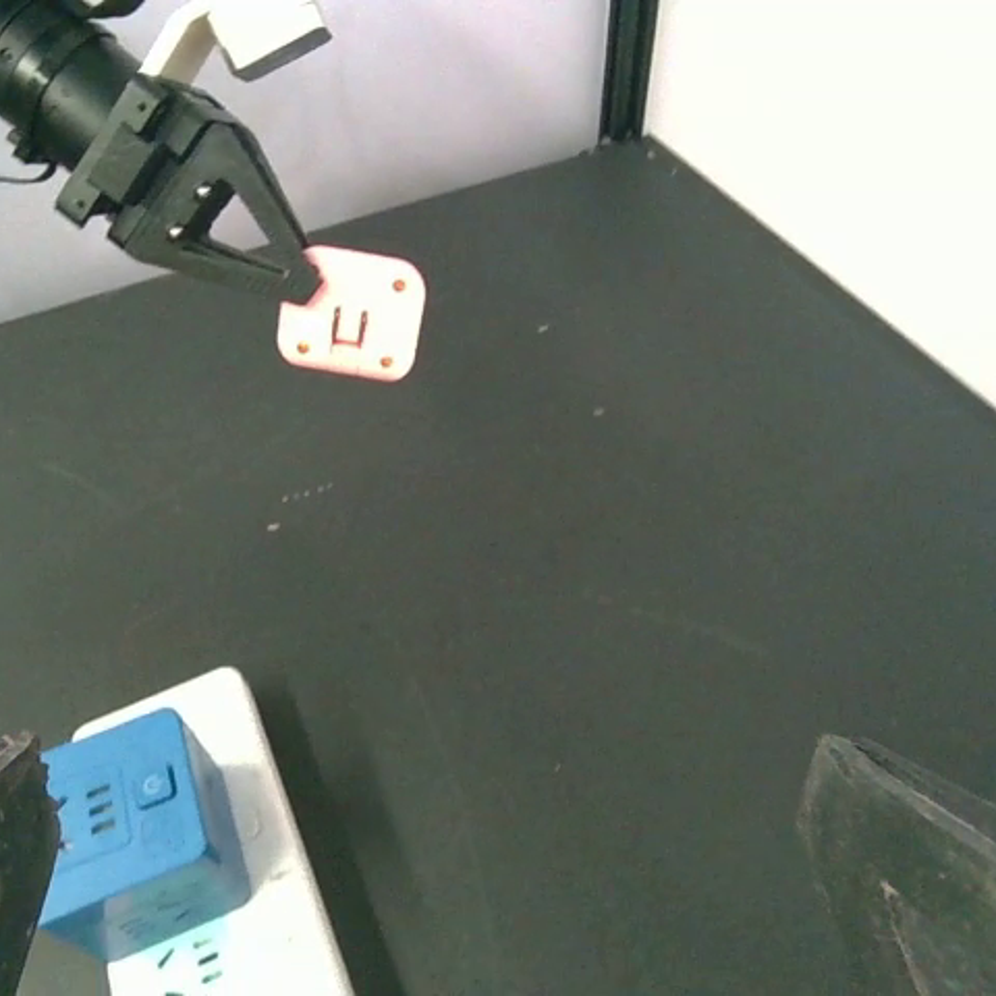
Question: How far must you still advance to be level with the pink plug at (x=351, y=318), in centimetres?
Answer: 29.7 centimetres.

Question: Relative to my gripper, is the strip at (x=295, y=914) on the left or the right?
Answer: Going by the photo, left.

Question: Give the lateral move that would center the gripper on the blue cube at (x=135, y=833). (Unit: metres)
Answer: Roughly 0.094 metres to the left for the blue cube at (x=135, y=833).

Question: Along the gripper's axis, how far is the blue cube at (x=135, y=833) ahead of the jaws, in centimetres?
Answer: 11.9 centimetres ahead.

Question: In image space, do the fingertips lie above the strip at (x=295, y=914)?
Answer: Yes.

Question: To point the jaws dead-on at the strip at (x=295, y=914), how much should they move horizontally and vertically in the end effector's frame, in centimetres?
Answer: Aligning the claw with the strip at (x=295, y=914) in the gripper's own frame takes 4.7 centimetres to the left and 19.8 centimetres down.

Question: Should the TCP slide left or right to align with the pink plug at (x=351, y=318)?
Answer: Going by the photo, left.

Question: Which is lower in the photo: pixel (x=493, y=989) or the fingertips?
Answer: In the photo, pixel (x=493, y=989) appears lower than the fingertips.

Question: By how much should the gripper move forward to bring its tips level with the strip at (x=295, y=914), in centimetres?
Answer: Something like 13.1 centimetres.

